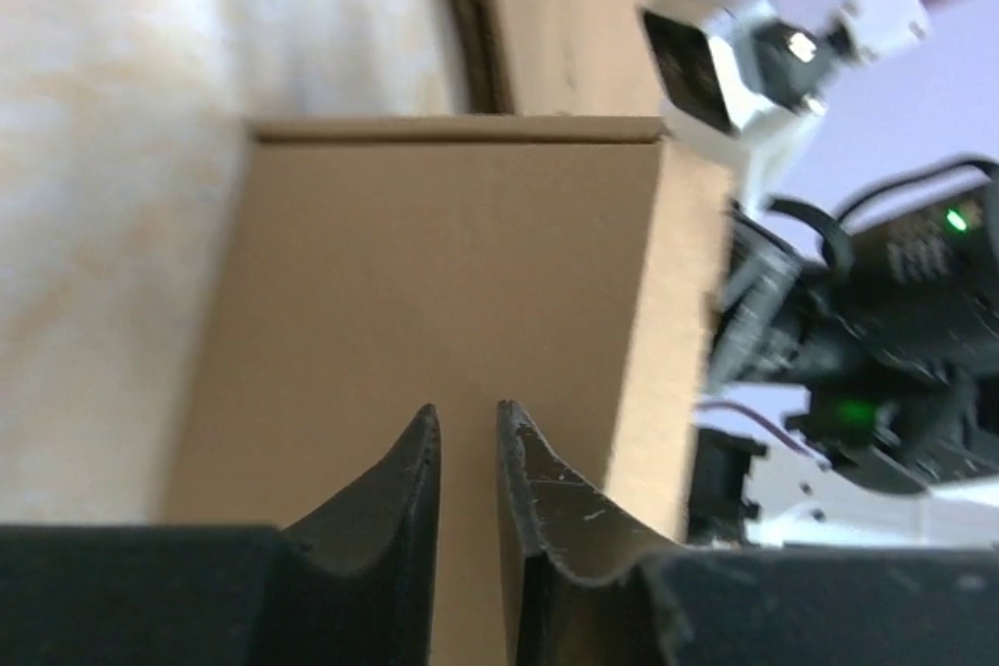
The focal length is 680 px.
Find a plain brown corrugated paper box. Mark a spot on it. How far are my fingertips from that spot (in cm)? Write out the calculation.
Where the fingertips would meet: at (471, 416), depth: about 14.9 cm
Plain brown corrugated paper box: at (472, 258), depth: about 17.3 cm
Forward = object depth - fingertip depth = 17.3 - 14.9 = 2.4 cm
Right of the fingertips: about 0.0 cm
Down from the fingertips: about -3.7 cm
Total distance = sqrt(forward^2 + right^2 + down^2) = sqrt(2.4^2 + 0.0^2 + (-3.7)^2) = 4.4 cm
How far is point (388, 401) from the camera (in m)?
0.177
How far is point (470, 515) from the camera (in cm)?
16.3
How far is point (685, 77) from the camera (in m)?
0.212
